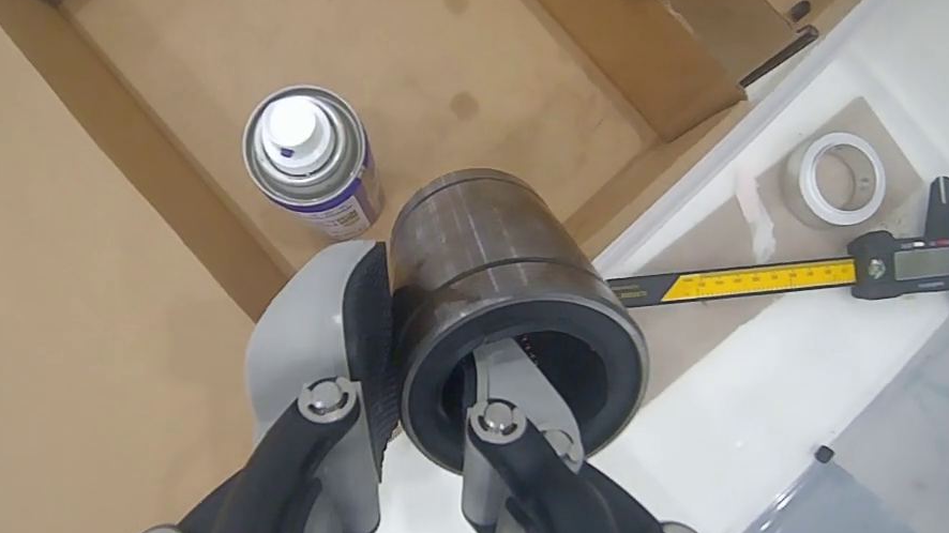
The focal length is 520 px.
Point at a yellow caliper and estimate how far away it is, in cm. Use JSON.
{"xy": [821, 276], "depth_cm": 26.1}
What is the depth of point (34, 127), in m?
0.216
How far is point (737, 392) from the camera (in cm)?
26.9
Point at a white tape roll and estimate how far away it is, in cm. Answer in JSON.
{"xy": [841, 178], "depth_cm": 27.0}
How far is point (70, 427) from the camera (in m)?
0.234
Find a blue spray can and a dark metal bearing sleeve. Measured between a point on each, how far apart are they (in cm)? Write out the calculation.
Blue spray can: at (311, 153), depth ≈ 16.8 cm
Dark metal bearing sleeve: at (502, 297), depth ≈ 10.9 cm
Gap across the image ≈ 6.9 cm
Depth gap = 16.8 - 10.9 = 5.9 cm
Total distance = √(gap across the image² + depth gap²) = √(6.9² + 5.9²) = 9.1 cm
